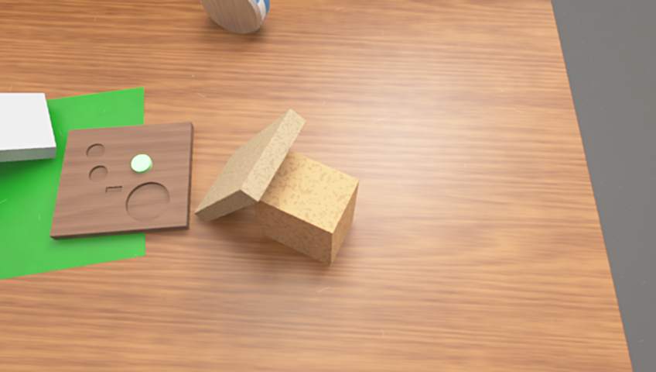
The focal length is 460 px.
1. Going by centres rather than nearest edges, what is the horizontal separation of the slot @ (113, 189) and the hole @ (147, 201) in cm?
About 4 cm.
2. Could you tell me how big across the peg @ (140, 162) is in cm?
About 2 cm.
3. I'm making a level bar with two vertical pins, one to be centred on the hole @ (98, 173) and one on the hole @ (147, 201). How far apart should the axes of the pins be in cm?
About 7 cm.
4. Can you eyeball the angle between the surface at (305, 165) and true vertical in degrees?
About 90 degrees.
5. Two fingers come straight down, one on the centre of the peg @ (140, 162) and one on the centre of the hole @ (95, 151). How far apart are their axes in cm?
About 6 cm.
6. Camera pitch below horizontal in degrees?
About 64 degrees.
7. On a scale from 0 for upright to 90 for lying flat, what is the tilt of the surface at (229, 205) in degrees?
About 0 degrees.
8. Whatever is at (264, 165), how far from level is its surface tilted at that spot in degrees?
About 32 degrees.
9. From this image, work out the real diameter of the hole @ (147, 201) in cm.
About 5 cm.
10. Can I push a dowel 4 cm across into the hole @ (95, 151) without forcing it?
Nope.
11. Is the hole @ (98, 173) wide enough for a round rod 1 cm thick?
Yep.
